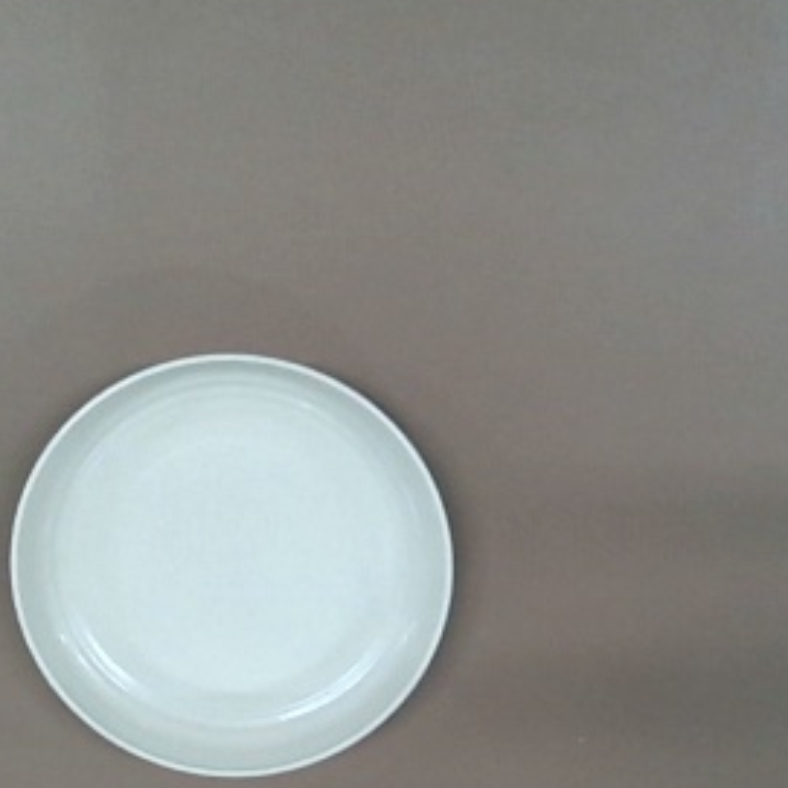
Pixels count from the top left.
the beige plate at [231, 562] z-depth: 52 cm
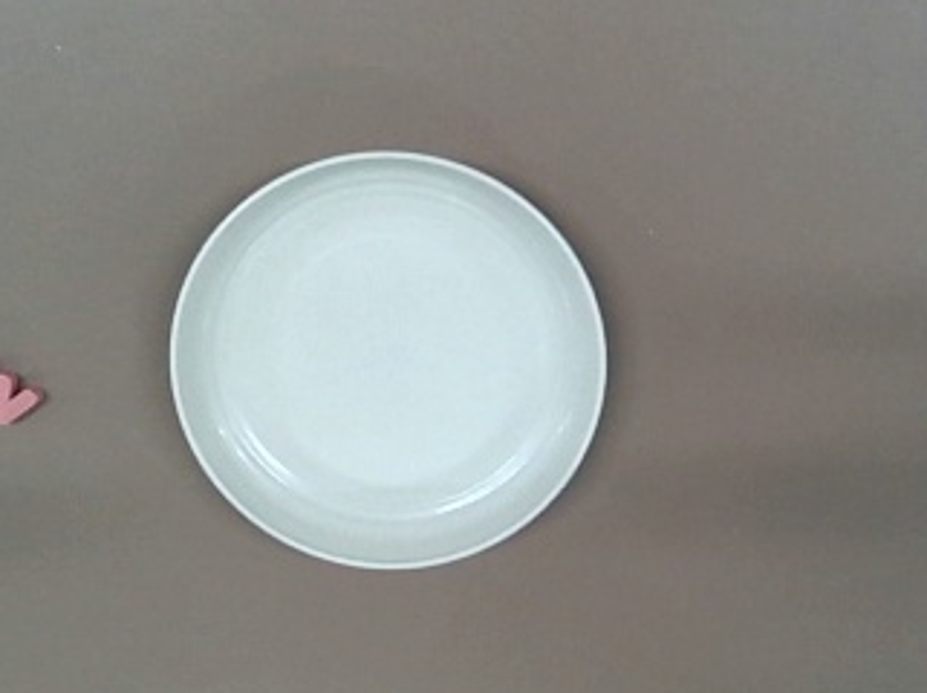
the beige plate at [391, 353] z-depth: 53 cm
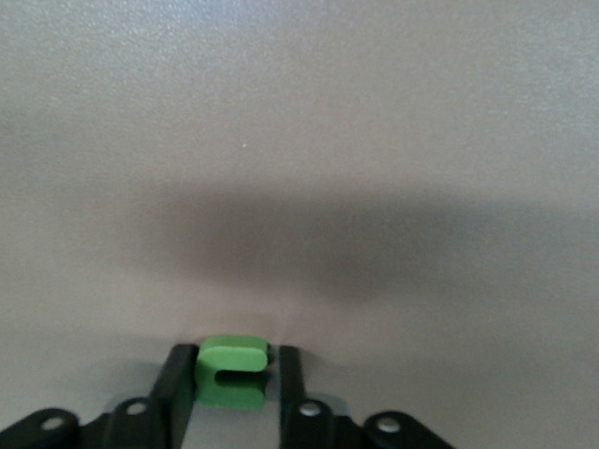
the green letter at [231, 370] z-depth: 16 cm
